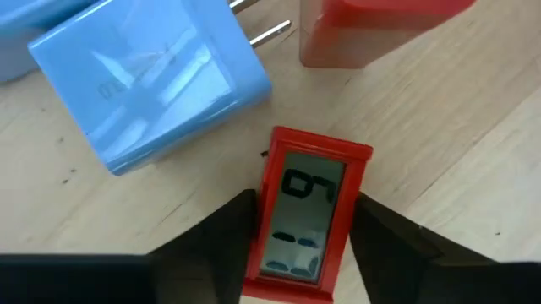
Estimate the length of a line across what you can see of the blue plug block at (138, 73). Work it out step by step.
Physical span ≈ 4.7 cm
Edges: (70, 112), (235, 19)
Span in pixels = √((235 - 70)² + (112 - 19)²) = 189 px
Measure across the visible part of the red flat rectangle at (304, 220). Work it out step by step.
Physical span ≈ 3.2 cm
Edges: (259, 210), (350, 230)
Span in pixels = √((350 - 259)² + (230 - 210)²) = 93 px
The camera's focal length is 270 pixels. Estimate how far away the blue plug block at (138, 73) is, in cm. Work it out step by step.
Distance = focal length · physical span / span in pixels = 270 · 4.7 / 189 = 6.7 cm
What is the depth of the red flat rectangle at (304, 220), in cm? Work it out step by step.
Distance = focal length · physical span / span in pixels = 270 · 3.2 / 93 = 9.3 cm
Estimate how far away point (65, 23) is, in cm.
6.5
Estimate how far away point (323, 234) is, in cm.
9.5
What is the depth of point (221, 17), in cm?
6.5
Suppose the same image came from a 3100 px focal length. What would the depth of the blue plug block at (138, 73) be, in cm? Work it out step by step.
Distance = focal length · physical span / span in pixels = 3100 · 4.7 / 189 = 77.1 cm
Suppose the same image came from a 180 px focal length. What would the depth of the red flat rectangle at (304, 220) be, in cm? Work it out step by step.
Distance = focal length · physical span / span in pixels = 180 · 3.2 / 93 = 6.2 cm
